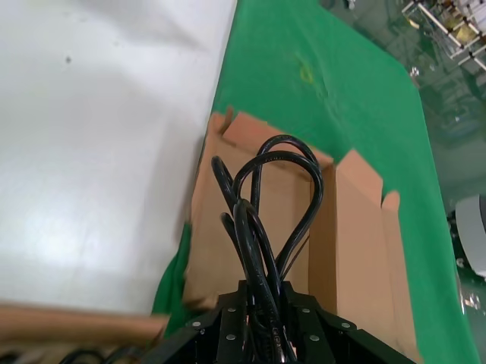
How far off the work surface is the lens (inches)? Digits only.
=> 13.4
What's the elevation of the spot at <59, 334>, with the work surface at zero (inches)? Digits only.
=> 1.3
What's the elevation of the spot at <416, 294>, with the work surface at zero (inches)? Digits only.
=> 0.0
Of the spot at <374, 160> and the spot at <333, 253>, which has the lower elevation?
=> spot at <374, 160>
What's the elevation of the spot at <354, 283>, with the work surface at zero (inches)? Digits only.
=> 1.5
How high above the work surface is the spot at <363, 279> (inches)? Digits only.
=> 1.1
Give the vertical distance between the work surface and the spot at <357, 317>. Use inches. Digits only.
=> 1.4
